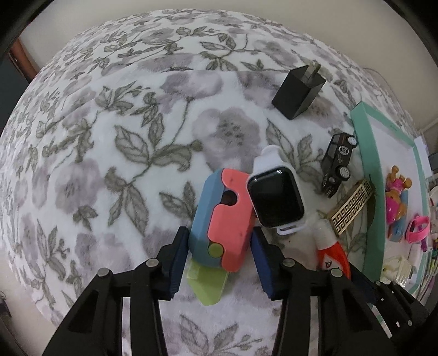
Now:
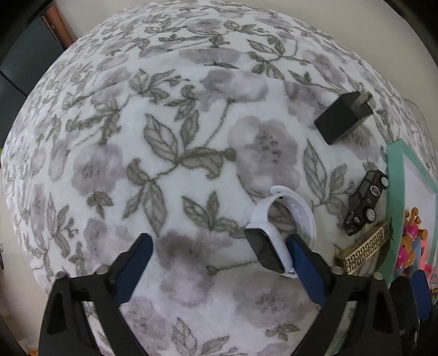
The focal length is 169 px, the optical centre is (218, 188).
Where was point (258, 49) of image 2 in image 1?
[210, 49]
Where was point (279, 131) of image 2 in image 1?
[239, 116]
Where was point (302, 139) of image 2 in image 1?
[262, 119]
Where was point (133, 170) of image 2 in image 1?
[110, 178]
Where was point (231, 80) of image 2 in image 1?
[187, 80]
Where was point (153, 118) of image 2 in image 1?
[122, 128]
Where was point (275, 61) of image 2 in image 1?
[227, 56]
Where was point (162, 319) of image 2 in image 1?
[166, 320]
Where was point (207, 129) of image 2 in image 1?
[172, 128]
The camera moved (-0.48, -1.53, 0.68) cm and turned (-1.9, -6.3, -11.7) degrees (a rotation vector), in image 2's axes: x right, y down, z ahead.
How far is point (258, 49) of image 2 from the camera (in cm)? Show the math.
Match in image 1: (210, 49)
Lens distortion: too large to triangulate
Depth ≈ 16.4 cm
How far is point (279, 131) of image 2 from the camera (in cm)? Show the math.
Match in image 1: (239, 116)
Lens distortion: too large to triangulate
Depth ≈ 13.9 cm
